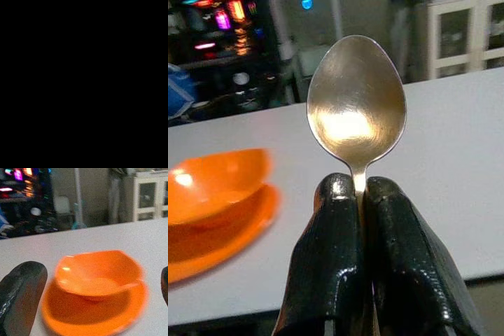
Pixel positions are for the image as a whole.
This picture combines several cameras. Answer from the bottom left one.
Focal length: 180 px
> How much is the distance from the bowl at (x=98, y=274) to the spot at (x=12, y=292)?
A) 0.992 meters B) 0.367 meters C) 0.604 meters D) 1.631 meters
B) 0.367 meters
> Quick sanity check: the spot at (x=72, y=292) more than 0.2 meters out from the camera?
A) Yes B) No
A) Yes
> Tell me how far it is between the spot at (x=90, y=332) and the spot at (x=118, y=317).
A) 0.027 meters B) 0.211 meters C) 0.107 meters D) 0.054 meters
D) 0.054 meters
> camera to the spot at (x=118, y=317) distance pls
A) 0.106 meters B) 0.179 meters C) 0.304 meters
C) 0.304 meters
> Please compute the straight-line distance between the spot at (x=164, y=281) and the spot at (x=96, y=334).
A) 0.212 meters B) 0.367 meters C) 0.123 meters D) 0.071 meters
A) 0.212 meters
